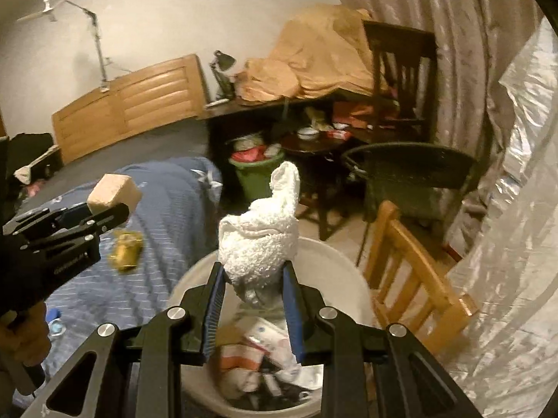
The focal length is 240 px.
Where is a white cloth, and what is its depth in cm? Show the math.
Pixel: (257, 240)
Endpoints: (218, 232), (298, 234)
Apparent size = sqrt((298 - 218)**2 + (234 - 232)**2) = 80 px
Physical size ~ 4.6 cm
Distance from the camera = focal length * physical size / apparent size = 240 * 4.6 / 80 = 13.8 cm
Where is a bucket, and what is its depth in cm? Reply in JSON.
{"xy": [322, 267], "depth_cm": 33.1}
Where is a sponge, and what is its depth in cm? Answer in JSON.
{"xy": [114, 189], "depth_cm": 19.8}
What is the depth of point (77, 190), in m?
0.939
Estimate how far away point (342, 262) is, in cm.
28.8
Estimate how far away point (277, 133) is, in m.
1.360
